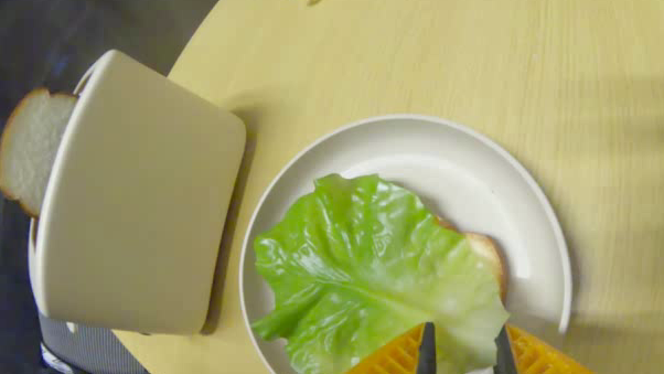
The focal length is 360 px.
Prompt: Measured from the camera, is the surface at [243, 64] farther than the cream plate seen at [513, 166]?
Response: Yes

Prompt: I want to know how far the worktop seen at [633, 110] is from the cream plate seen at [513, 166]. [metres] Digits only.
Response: 0.099

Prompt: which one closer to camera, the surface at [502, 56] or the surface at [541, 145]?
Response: surface at [541, 145]

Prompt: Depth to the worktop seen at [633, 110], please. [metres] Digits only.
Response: 0.157

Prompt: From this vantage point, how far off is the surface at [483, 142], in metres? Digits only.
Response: 0.171

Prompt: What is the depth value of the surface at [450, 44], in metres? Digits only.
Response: 0.252

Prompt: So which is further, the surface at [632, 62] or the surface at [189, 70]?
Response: surface at [189, 70]

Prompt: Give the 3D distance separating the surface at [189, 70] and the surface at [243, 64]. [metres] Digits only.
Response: 0.174

